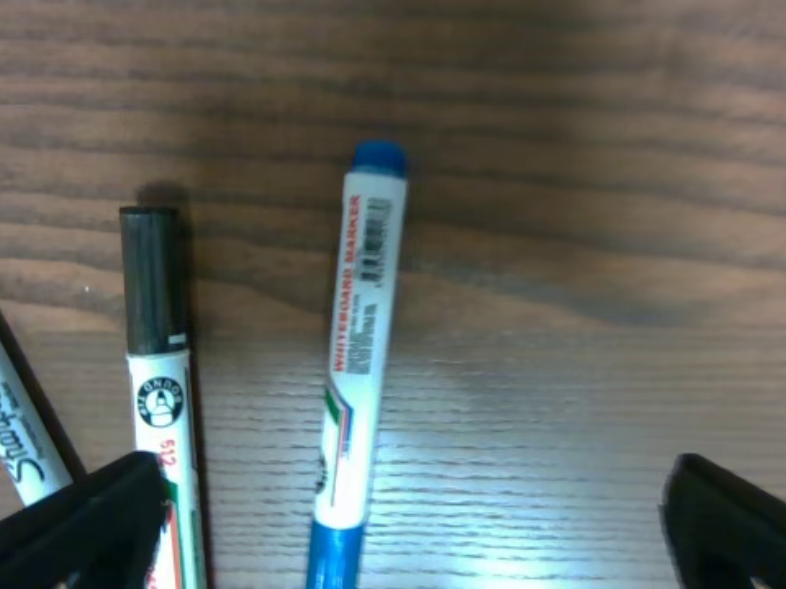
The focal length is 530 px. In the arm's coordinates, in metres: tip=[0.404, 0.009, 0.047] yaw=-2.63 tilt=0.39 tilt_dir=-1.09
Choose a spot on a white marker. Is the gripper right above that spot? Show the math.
White marker: at (31, 458)
Going straight down, the gripper lands at: (405, 401)
Error right in the image ~ -0.100 m
Error up in the image ~ -0.015 m
Image right, in the arm's axes = (cos(yaw), sin(yaw)) = (cos(-2.63), sin(-2.63)) = (-0.872, -0.490)
Image up, in the arm's axes = (-sin(yaw), cos(yaw)) = (0.490, -0.872)
Move = error right * image right + error up * image up = -0.100 * (-0.872, -0.490) + (-0.015) * (0.490, -0.872) = (0.080, 0.062) m
Target = tip + move = (0.404, 0.009) + (0.080, 0.062) = (0.484, 0.071) m
Distance to move = sqrt(0.080**2 + 0.062**2) = 0.101 m
Lined up (within 0.02 m)? 0.101 >= 0.02, so no
